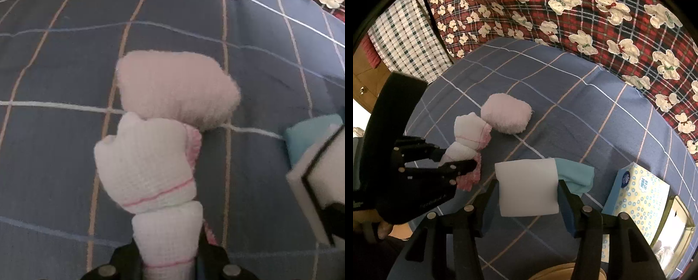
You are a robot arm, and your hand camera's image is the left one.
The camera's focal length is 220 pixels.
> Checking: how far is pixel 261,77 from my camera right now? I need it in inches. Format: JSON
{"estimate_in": 7.2}
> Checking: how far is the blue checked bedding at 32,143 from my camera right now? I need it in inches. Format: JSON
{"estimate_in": 5.5}
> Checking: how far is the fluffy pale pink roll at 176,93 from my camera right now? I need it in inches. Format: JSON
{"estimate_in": 4.6}
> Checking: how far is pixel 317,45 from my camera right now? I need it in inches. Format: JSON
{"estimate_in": 8.7}
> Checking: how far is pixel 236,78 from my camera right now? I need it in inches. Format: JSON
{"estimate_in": 7.0}
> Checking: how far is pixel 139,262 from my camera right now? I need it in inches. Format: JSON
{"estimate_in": 3.1}
